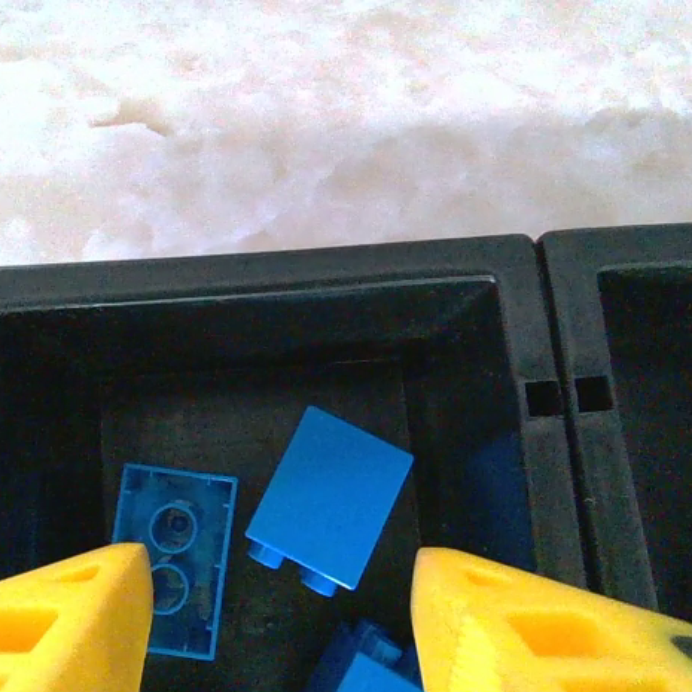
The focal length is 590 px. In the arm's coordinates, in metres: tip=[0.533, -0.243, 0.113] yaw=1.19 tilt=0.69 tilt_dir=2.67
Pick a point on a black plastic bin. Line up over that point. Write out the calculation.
Black plastic bin: pixel (189, 363)
Spot straight below the gripper: (265, 547)
Offset right in the picture ~ -0.022 m
Offset up in the picture ~ 0.052 m
Picture right, in the arm's axes = (cos(yaw), sin(yaw)) = (cos(1.19), sin(1.19)) = (0.372, 0.928)
Picture up, in the arm's axes = (-sin(yaw), cos(yaw)) = (-0.928, 0.372)
Move = offset right * picture right + offset up * picture up = -0.022 * (0.372, 0.928) + 0.052 * (-0.928, 0.372) = (-0.056, -0.001) m
Target = tip + move = (0.533, -0.243) + (-0.056, -0.001) = (0.477, -0.244) m
Distance to move = sqrt((-0.056)**2 + (-0.001)**2) = 0.056 m
Already lined up (within 0.02 m)? 0.056 >= 0.02, so no
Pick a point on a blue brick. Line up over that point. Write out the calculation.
Blue brick: pixel (328, 499)
Spot straight below the gripper: (265, 547)
Offset right in the picture ~ 0.017 m
Offset up in the picture ~ 0.012 m
Picture right, in the arm's axes = (cos(yaw), sin(yaw)) = (cos(1.19), sin(1.19)) = (0.372, 0.928)
Picture up, in the arm's axes = (-sin(yaw), cos(yaw)) = (-0.928, 0.372)
Move = offset right * picture right + offset up * picture up = 0.017 * (0.372, 0.928) + 0.012 * (-0.928, 0.372) = (-0.005, 0.020) m
Target = tip + move = (0.533, -0.243) + (-0.005, 0.020) = (0.528, -0.223) m
Distance to move = sqrt((-0.005)**2 + 0.020**2) = 0.021 m
Already lined up (within 0.02 m)? 0.021 >= 0.02, so no
